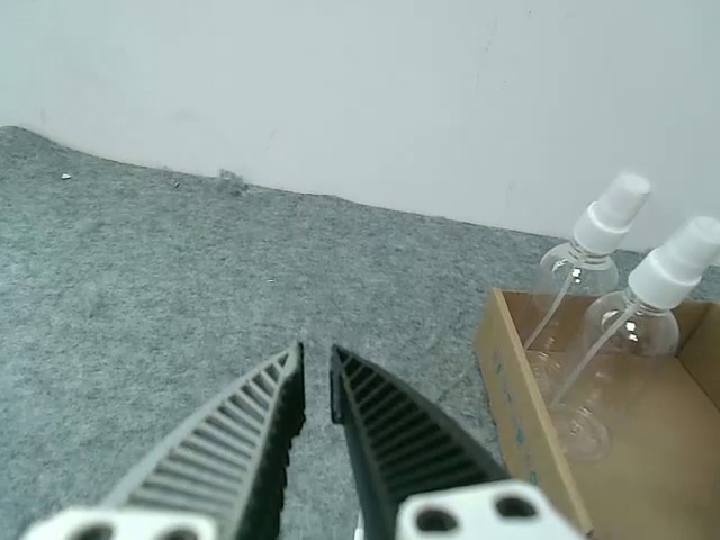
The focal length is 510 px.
Guess how far the surface at (554, 371) is from the lens. (in inches) No need to be exact. Reply in plain English. The distance from the camera to the surface at (554, 371) is 12 inches.
Out of the surface at (692, 352) and the surface at (87, 33), which one is the farther away? Reply in plain English. Between the surface at (692, 352) and the surface at (87, 33), the one lying at greater depth is the surface at (87, 33).
Which is closest to the camera between the surface at (206, 26) and the surface at (194, 297)? Reply in plain English. Checking the surface at (206, 26) against the surface at (194, 297), the one with less depth is the surface at (194, 297).
Can you measure the surface at (554, 371) to the surface at (194, 297)? (in inches) No need to be exact. Reply in plain English. The distance from the surface at (554, 371) to the surface at (194, 297) is 10 inches.
Is the separation between the surface at (101, 413) and the camera under 6 inches? no
Quick one: depth of the surface at (583, 341)? (in inches) No need to be exact. Reply in plain English. In this image, the depth of the surface at (583, 341) is roughly 10 inches.
How much distance lies between the surface at (87, 33) and the surface at (206, 26), point to point? (in inches) No need to be exact. Reply in plain English. Measured point to point, the surface at (87, 33) and the surface at (206, 26) are 4 inches apart.
Give me the direct distance from the surface at (692, 352) to the surface at (101, 413). (in inches) No need to be exact. Reply in plain English. The distance of the surface at (692, 352) from the surface at (101, 413) is about 15 inches.
